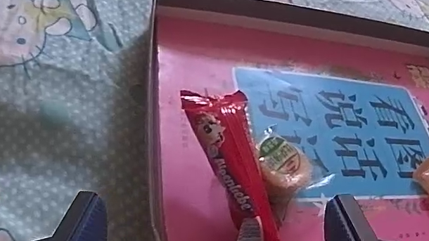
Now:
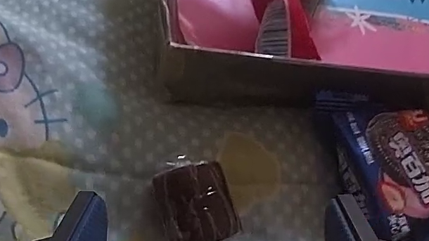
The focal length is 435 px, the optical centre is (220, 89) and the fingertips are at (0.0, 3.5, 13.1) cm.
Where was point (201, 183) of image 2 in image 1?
out of view
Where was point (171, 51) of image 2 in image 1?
out of view
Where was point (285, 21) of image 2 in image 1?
[258, 239]
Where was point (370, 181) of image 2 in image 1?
out of view
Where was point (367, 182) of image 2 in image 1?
out of view
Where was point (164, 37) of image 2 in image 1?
out of view
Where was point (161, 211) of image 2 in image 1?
out of view
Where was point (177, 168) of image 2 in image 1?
out of view
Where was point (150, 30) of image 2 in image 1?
[140, 234]
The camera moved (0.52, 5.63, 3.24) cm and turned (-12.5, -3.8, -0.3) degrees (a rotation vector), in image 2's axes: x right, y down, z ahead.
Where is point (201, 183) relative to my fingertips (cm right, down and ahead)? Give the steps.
Same point in image 1: out of view, so can't triangulate
Estimated depth: about 14.5 cm
Right of the camera = (x - centre x) * depth / focal length = (201 - 220) * 14.5 / 435 = -0.6 cm
Down from the camera = (y - centre y) * depth / focal length = (183 - 89) * 14.5 / 435 = 3.1 cm
From the fingertips = (right, down, depth) - fingertips = (-0.6, 3.1, 14.5) - (0.0, 3.5, 13.1) = (-0.6, -0.4, 1.4) cm
Is that point where the fingertips would close? maybe
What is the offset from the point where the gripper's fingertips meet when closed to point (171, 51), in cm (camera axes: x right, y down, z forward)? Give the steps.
Same point in image 1: out of view, so can't triangulate
Estimated depth: about 16.0 cm
Right of the camera = (x - centre x) * depth / focal length = (171 - 220) * 16.0 / 435 = -1.8 cm
Down from the camera = (y - centre y) * depth / focal length = (51 - 89) * 16.0 / 435 = -1.4 cm
From the fingertips = (right, down, depth) - fingertips = (-1.8, -1.4, 16.0) - (0.0, 3.5, 13.1) = (-1.8, -4.9, 2.9) cm
Is that point where the fingertips would close? no
